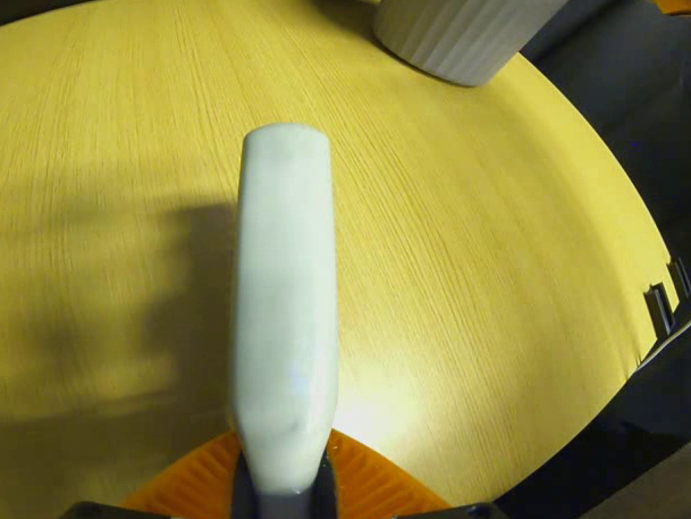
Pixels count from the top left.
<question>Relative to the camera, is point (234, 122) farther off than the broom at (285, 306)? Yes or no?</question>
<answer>yes</answer>
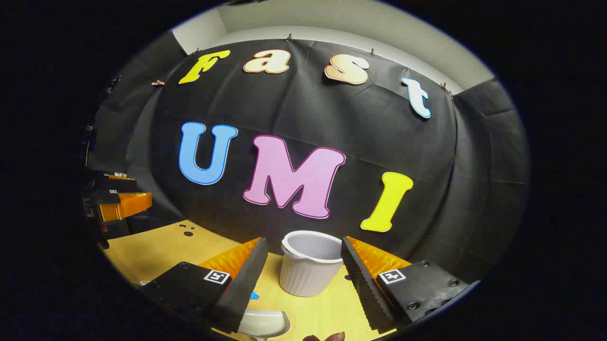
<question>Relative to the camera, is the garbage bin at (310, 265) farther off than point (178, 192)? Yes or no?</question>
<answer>no</answer>
